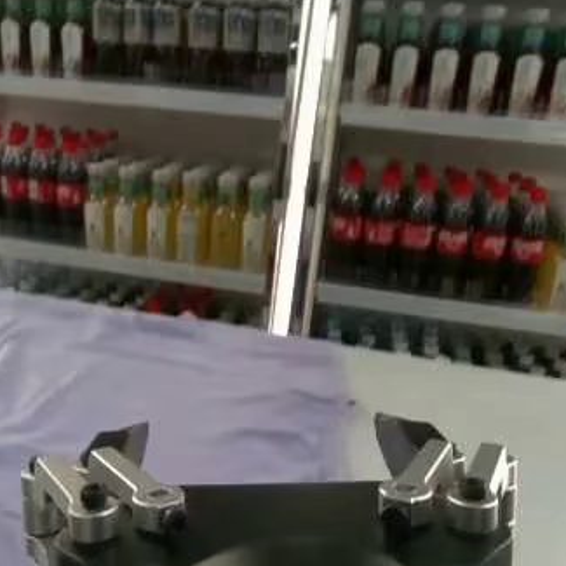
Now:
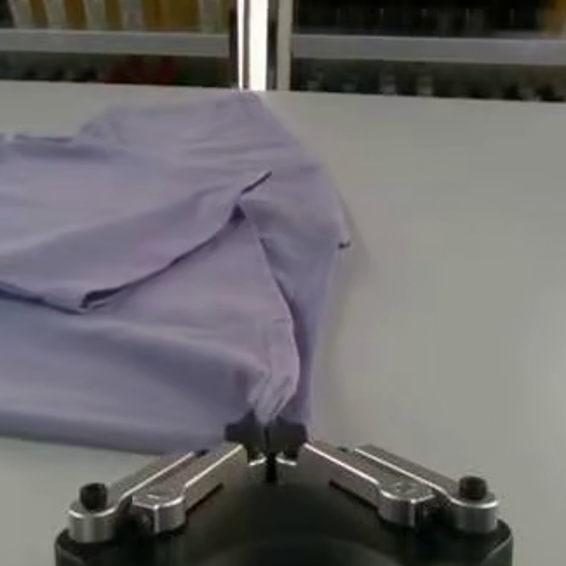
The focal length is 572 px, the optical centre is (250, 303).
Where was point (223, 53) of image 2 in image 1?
[257, 290]
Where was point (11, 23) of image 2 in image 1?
[83, 246]
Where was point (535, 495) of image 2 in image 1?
out of view
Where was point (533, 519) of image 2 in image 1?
out of view
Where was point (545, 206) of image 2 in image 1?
[533, 468]
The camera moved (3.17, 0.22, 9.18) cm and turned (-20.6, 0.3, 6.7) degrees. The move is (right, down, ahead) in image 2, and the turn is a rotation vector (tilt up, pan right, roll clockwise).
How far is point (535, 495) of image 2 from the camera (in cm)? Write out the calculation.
In image 1: out of view, so can't triangulate
Depth by eye ≈ 21.4 cm
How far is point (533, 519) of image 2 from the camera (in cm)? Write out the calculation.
In image 1: out of view, so can't triangulate
Depth by eye ≈ 20.6 cm
